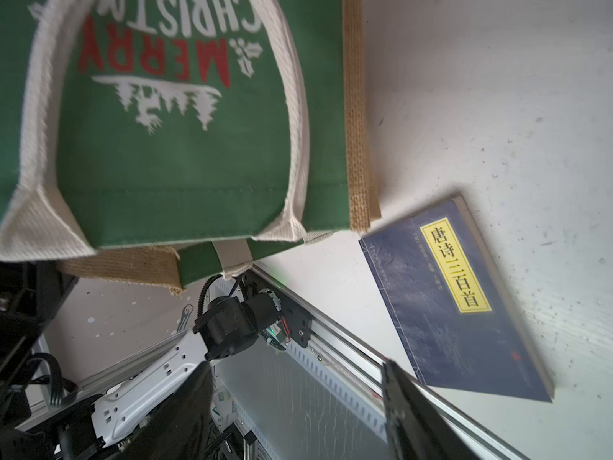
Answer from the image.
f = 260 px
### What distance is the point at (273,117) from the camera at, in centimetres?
~12.9 centimeters

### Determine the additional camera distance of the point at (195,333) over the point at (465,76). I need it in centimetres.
~18.0 centimeters

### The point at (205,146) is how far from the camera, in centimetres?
~12.0 centimeters

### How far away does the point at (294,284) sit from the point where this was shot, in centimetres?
~47.5 centimeters

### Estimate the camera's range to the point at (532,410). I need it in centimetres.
~26.2 centimeters

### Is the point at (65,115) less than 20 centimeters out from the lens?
Yes

